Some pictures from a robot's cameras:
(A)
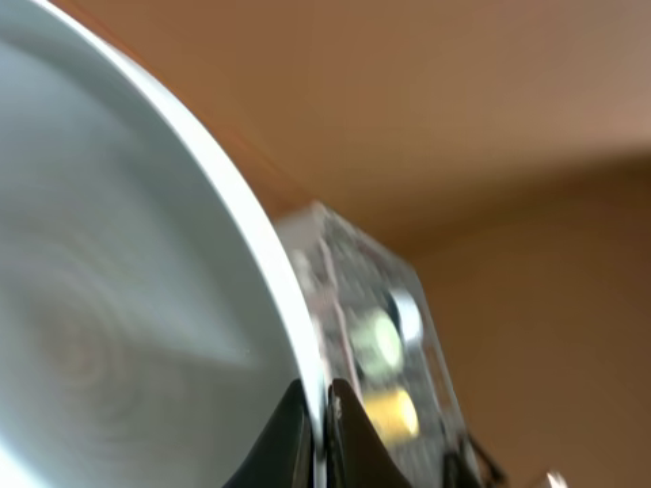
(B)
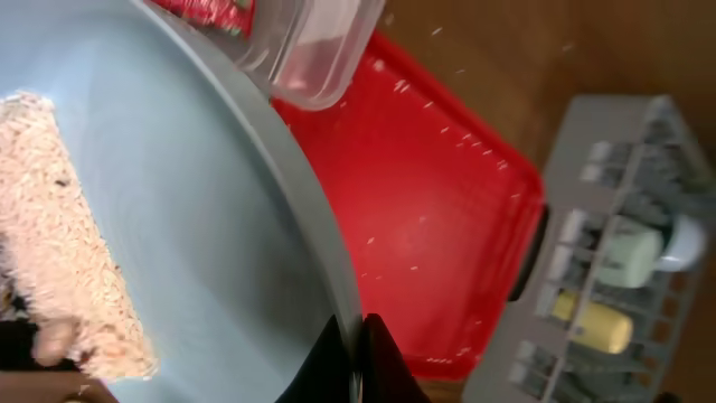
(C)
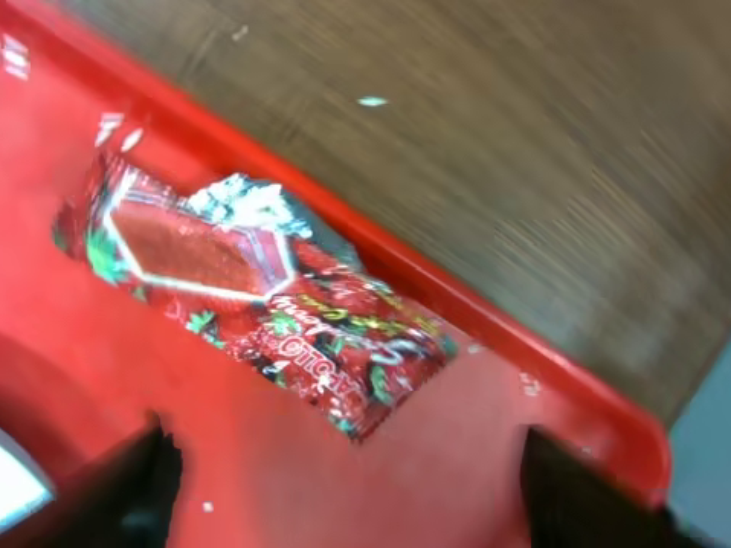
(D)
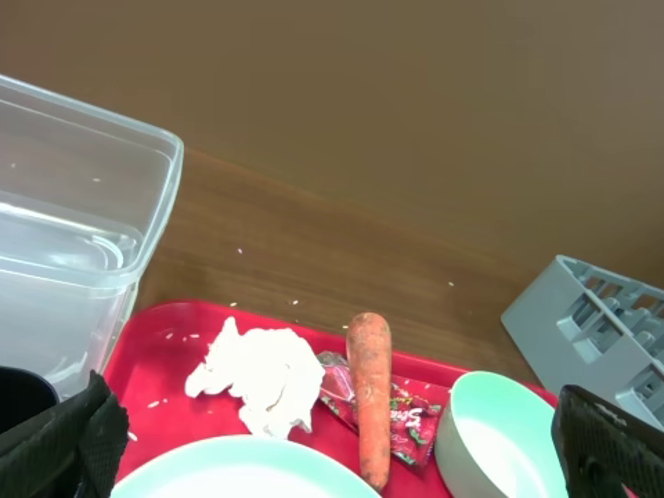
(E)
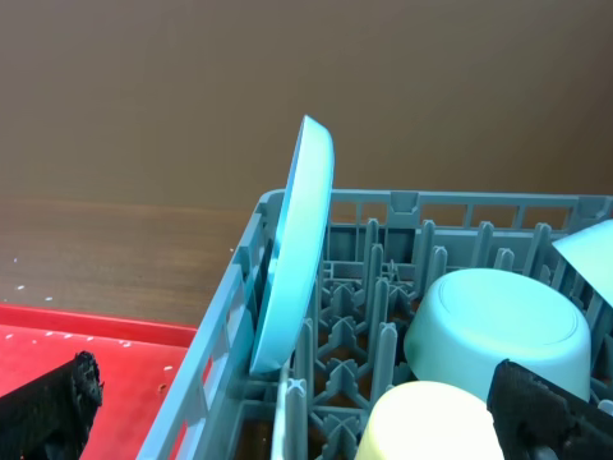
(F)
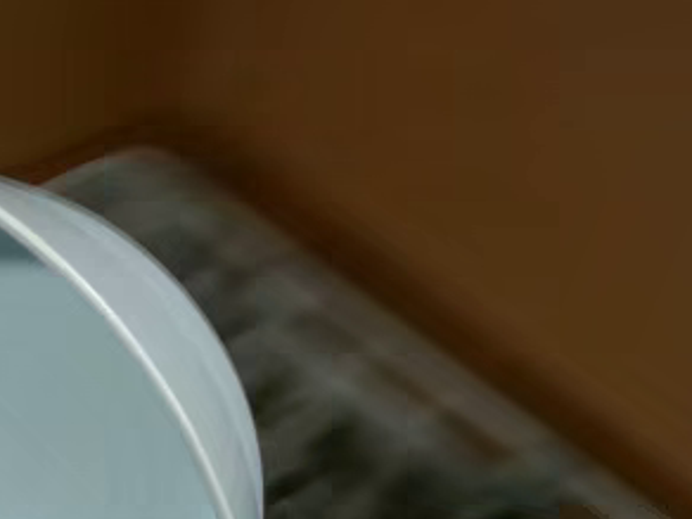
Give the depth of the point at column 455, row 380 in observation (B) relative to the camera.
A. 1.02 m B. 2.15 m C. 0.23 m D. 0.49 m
D
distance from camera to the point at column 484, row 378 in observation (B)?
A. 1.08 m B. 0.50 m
B
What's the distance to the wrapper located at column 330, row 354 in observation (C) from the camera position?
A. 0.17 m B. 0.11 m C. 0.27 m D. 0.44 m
A
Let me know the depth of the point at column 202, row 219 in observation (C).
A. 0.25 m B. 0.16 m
B
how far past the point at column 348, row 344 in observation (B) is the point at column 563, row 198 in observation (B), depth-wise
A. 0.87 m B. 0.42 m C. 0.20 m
B
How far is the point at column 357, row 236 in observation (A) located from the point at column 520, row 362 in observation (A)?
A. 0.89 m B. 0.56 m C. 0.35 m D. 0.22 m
B
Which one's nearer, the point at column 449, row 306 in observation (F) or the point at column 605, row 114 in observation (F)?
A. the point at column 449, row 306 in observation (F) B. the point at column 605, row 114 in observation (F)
B
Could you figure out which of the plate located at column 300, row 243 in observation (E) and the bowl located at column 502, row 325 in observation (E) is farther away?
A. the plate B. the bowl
B
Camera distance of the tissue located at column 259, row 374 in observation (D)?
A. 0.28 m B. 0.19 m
A
